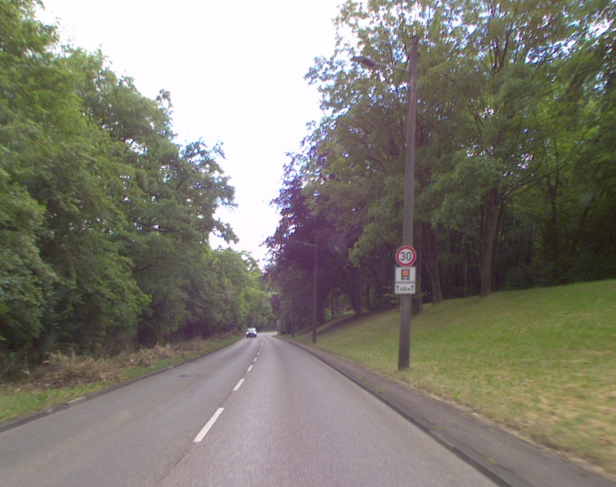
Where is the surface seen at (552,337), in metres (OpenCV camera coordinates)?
(6.43, 2.52, 13.67)

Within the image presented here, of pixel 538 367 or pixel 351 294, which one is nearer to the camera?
pixel 538 367

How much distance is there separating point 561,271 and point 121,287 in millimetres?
30857

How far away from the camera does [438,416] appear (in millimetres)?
7928

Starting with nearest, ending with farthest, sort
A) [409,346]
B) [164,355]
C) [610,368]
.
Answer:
[610,368] → [409,346] → [164,355]

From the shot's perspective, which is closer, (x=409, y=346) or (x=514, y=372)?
(x=514, y=372)

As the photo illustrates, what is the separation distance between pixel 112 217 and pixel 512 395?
14.5 metres

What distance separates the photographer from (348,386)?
516 inches

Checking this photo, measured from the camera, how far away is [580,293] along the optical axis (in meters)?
19.6

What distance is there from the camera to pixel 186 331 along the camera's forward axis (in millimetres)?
49247

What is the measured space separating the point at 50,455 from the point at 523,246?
54.6 m

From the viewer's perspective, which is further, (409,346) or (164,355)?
(164,355)

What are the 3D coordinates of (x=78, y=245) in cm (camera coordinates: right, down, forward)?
(-732, 10, 1597)

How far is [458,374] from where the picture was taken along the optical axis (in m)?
11.9

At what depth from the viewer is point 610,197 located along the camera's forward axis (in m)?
31.1

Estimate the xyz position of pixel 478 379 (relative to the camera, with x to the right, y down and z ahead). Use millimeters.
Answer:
(3572, 2881, 10692)

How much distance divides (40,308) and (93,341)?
19.6ft

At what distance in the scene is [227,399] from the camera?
10848 mm

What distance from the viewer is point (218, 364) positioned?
22850 millimetres

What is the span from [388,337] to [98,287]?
16519 millimetres

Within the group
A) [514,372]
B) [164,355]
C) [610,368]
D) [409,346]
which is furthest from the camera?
[164,355]

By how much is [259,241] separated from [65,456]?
2127 inches

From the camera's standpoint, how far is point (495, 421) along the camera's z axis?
24.8 ft
